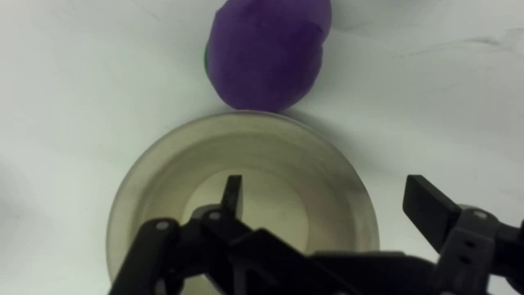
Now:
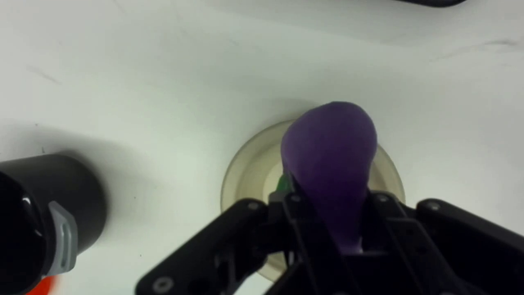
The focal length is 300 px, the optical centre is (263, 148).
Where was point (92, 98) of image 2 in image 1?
out of view
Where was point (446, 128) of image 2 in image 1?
[425, 144]
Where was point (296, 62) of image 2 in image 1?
hidden
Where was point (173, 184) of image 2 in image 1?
[45, 214]
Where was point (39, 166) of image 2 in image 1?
out of view
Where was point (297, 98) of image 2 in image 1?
hidden
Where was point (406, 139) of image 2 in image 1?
[376, 156]
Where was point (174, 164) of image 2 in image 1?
[49, 183]
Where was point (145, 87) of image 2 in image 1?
[16, 68]
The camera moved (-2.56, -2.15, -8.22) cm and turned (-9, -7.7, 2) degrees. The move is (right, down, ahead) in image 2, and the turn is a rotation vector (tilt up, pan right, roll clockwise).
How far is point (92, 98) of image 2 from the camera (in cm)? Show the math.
Match in image 1: out of view, so can't triangulate
Depth ≈ 30.5 cm
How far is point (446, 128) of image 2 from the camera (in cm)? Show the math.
Match in image 1: (425, 144)
Lens distortion: small
Without the rotation = (425, 144) rotated by (9, 7.7, -2) degrees = (484, 87)
Parallax in y = 87 - 128 = -41 px
Pixels from centre = 87 - 148 = -61 px
Depth = (focal length × move down - pixels from centre × move ahead) / parallax = (300 × (-2.15) - (-61) × (-8.22)) / (-41) = (-645 - 501.42) / (-41) = -1146.42 / (-41) = 28.0 cm
